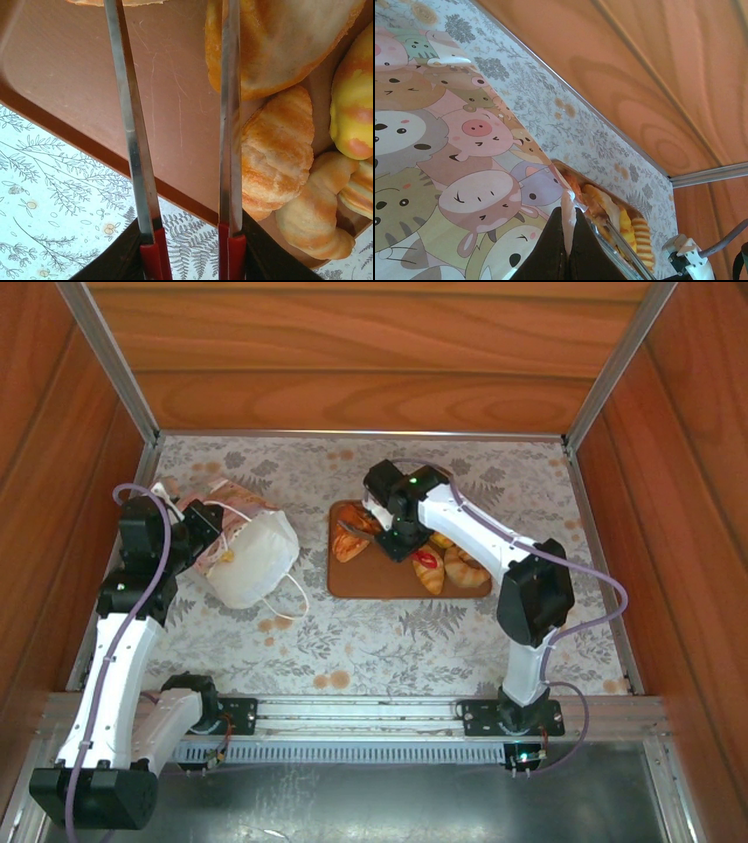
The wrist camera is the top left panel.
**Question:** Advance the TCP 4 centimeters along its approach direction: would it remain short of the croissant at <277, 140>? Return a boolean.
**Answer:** True

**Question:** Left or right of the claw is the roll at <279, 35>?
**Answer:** I'm going with right.

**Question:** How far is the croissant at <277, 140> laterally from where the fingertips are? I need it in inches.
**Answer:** Maybe 2.5 inches to the right.

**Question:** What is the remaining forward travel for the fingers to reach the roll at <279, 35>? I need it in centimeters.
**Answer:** Approximately 7.1 centimeters.

